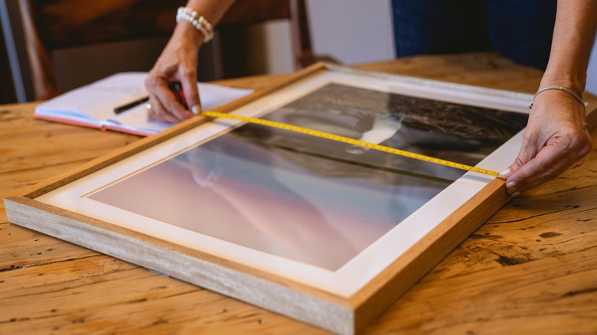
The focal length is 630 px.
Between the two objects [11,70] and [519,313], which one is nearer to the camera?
[519,313]

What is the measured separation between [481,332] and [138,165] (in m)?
0.60

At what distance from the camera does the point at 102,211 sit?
87 cm

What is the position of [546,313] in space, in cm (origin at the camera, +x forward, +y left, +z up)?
(70, -27, -16)

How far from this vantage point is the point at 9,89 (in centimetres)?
309

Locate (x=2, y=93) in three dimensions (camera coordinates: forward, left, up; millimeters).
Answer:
(3088, 1451, 362)

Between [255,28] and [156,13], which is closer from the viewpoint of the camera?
[156,13]

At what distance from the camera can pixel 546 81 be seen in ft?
3.21

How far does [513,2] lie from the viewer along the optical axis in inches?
59.8

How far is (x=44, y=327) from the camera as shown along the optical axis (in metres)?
0.71

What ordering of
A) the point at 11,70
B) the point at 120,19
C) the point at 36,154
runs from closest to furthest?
the point at 36,154 → the point at 120,19 → the point at 11,70

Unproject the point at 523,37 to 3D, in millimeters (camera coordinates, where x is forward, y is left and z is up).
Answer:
(1554, -554, 322)

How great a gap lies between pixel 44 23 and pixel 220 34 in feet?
5.50

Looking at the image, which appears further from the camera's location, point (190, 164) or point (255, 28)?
point (255, 28)

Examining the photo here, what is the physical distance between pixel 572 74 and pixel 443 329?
51 cm

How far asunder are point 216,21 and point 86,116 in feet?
1.23

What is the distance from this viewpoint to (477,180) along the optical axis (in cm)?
94

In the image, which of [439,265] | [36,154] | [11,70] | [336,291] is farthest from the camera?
[11,70]

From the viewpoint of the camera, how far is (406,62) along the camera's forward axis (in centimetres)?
169

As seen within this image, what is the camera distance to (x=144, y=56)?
334 cm

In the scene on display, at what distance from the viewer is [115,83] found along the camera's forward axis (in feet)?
5.01

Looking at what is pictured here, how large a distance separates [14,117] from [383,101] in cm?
82

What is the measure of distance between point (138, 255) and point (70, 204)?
164mm
